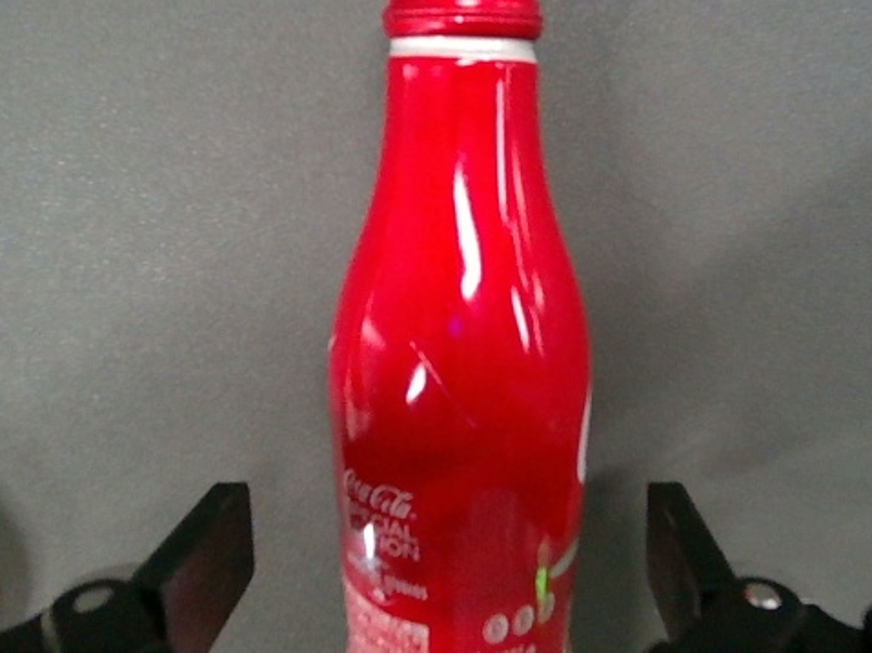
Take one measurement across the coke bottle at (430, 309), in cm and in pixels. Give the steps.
True size ≈ 4.3 cm
Opposite edges: (337, 309), (583, 309)
Size in pixels = 583 - 337 = 246 px
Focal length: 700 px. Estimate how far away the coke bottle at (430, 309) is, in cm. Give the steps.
Distance = focal length × true size / size in pixels = 700 × 4.3 / 246 = 12.2 cm
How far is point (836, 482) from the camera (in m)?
0.168
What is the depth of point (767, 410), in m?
0.165
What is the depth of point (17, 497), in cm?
17.5
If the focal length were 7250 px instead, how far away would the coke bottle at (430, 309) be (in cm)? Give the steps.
Distance = focal length × true size / size in pixels = 7250 × 4.3 / 246 = 126.7 cm
